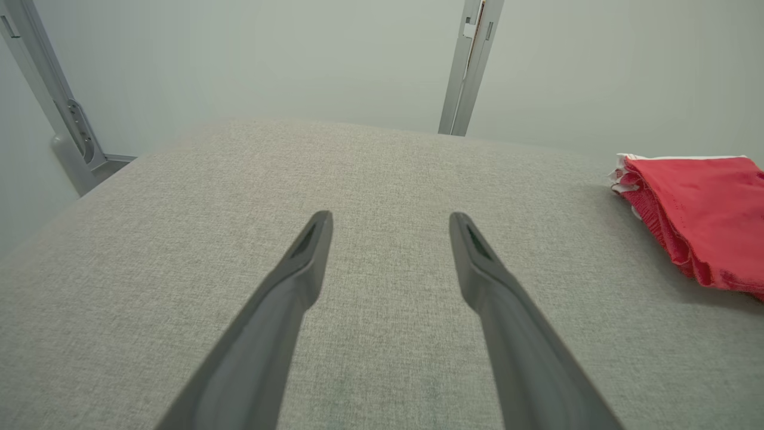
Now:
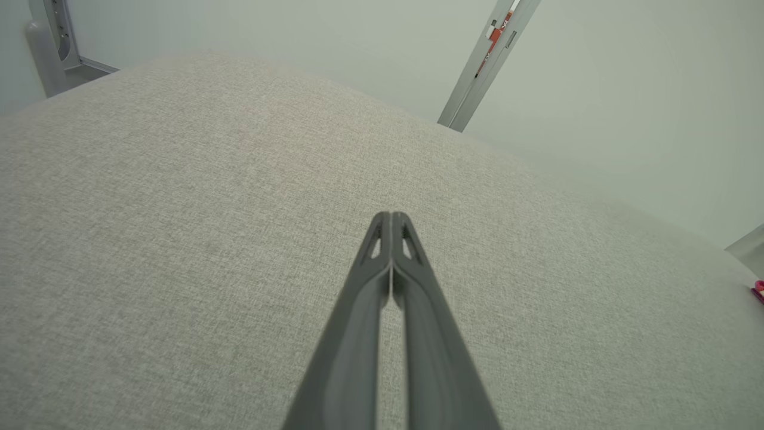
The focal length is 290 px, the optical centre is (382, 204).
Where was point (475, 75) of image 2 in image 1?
[464, 76]
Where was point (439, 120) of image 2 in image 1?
[440, 129]
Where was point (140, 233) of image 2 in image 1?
[156, 316]
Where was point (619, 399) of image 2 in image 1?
[684, 391]
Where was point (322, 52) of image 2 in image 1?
[312, 94]
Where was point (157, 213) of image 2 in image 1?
[169, 293]
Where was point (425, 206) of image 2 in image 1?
[428, 224]
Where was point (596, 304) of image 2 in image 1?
[638, 287]
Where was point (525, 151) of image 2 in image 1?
[535, 134]
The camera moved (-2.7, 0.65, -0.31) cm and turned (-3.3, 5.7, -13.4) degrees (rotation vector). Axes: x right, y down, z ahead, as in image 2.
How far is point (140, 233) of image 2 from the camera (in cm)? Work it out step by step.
Match in image 1: (156, 316)
Lens distortion: too large to triangulate
Depth by eye ≈ 16.4 cm
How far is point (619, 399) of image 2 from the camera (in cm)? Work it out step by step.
Match in image 1: (684, 391)
Lens distortion: too large to triangulate
Depth by eye ≈ 19.1 cm
